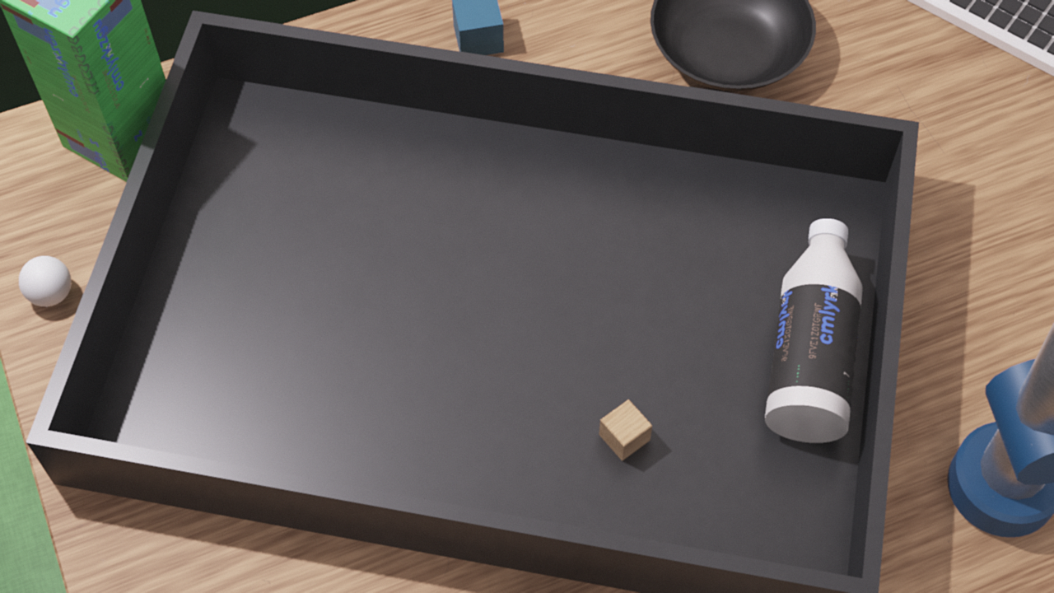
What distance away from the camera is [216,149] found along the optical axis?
52.22 inches

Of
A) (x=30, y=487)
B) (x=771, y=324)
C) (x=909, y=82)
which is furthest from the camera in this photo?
(x=30, y=487)

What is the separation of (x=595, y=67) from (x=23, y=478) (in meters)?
1.012

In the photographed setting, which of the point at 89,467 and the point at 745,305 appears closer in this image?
the point at 89,467

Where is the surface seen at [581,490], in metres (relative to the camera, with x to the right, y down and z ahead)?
(0.041, 0.144, 1.172)

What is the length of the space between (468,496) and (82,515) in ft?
0.936

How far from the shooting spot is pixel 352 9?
1.406m

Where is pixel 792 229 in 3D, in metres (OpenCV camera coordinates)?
(0.217, -0.055, 1.286)

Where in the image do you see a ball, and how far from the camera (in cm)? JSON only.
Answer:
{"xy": [44, 281], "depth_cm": 122.4}

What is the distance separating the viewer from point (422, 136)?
4.373 ft

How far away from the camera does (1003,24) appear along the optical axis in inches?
54.13

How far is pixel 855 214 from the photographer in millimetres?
1293

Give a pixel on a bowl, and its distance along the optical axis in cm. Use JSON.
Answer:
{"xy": [734, 39], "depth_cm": 138.3}

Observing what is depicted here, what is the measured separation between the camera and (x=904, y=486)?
1.176 meters

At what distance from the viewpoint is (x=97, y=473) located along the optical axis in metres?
1.139

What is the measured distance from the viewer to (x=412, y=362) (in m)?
1.225

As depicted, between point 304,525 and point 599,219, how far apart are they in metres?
0.350

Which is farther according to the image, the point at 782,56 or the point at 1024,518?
the point at 782,56

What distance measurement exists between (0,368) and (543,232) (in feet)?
3.442
